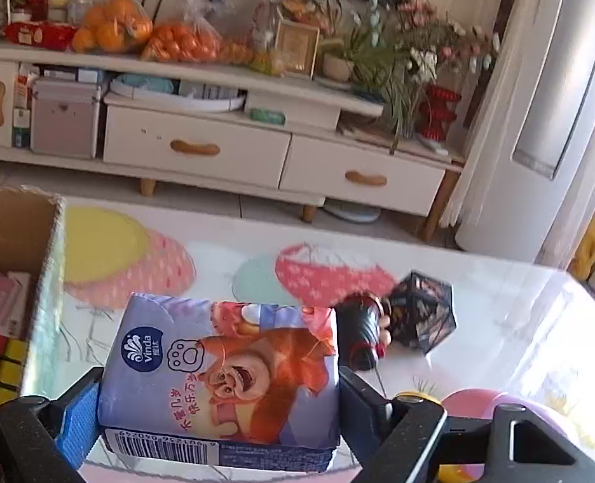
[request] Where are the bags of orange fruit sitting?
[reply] on top of the white cabinet
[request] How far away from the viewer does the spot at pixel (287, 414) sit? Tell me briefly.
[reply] It's 11.4 cm away.
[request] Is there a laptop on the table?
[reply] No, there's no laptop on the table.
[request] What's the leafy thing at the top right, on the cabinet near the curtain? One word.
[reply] plant
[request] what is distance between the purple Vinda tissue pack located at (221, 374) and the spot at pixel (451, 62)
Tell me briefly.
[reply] Approximately 161.3 cm.
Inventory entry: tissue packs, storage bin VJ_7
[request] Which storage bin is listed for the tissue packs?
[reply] bin VJ_7
